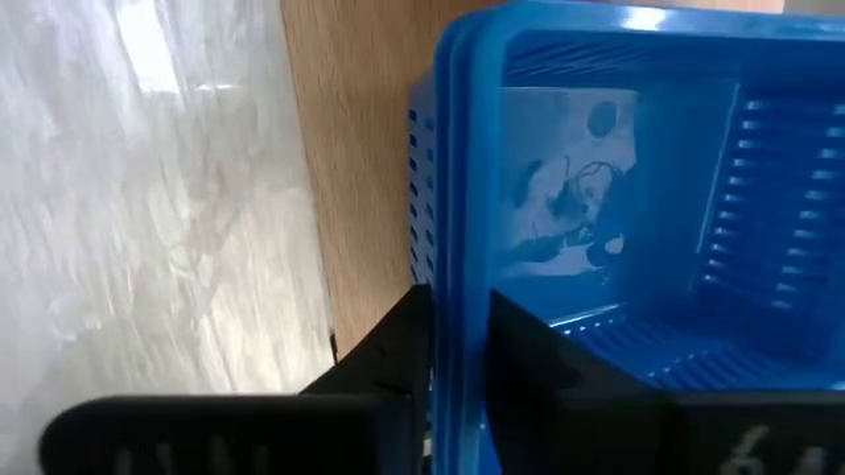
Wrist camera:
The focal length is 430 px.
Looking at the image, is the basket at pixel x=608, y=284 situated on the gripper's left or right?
The basket at pixel x=608, y=284? right.
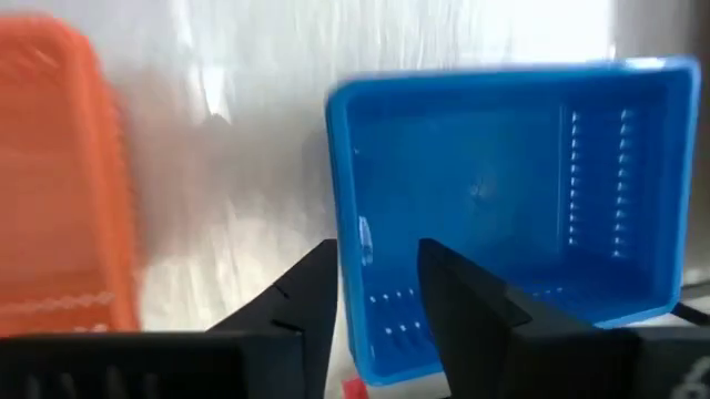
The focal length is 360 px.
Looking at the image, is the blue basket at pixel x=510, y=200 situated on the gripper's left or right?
The blue basket at pixel x=510, y=200? right.
